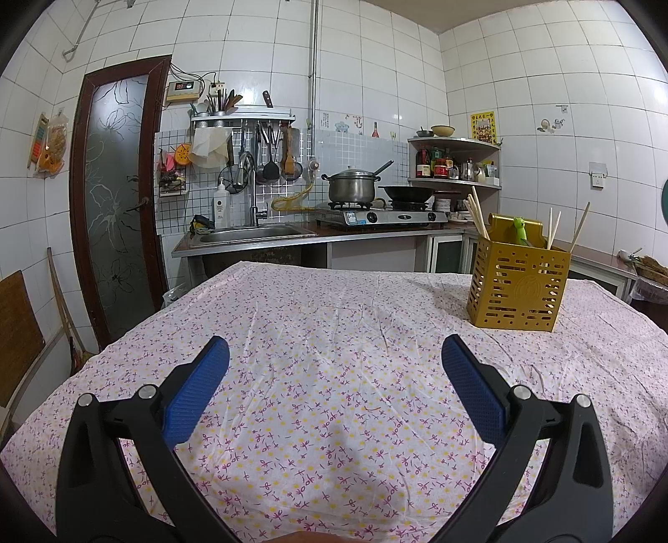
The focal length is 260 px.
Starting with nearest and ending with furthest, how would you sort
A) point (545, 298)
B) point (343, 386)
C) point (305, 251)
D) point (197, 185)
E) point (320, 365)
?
point (343, 386)
point (320, 365)
point (545, 298)
point (305, 251)
point (197, 185)

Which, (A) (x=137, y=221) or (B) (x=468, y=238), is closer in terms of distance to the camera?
(A) (x=137, y=221)

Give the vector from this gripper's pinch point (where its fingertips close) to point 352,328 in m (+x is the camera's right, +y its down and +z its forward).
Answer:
(0.026, 0.047, 0.210)

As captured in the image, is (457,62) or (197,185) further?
(457,62)

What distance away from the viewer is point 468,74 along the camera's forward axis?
156.7cm

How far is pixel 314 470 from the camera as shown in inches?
5.39

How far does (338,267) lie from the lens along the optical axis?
1134mm

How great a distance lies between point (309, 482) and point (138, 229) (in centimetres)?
156.1

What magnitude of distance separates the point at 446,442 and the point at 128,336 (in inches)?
14.90

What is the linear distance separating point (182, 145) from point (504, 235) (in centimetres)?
145.5

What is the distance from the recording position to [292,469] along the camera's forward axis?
5.38 inches

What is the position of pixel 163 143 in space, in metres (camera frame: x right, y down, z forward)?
(-0.950, -0.690, 1.077)

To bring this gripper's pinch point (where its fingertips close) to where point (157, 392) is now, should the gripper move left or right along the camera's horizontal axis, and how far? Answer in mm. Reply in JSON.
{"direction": "left", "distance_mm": 56}

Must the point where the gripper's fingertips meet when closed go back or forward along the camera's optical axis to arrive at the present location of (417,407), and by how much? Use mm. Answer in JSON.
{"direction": "forward", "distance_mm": 69}

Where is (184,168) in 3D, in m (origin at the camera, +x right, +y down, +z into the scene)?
(-0.829, -0.547, 1.179)

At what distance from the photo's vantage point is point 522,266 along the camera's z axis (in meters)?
0.295

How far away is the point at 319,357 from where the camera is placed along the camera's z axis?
272 mm

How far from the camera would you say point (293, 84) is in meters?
1.310

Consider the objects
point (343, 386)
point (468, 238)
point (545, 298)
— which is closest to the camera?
point (343, 386)

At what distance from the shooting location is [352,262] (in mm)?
1171

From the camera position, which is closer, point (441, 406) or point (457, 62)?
point (441, 406)

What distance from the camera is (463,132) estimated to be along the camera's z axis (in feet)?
5.990

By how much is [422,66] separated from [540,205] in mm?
1547

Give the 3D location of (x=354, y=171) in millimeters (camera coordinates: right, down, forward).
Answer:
(104, -486, 1238)

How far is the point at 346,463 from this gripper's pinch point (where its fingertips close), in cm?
10.6

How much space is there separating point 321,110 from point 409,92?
2.784 feet

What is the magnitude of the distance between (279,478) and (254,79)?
5.663 feet
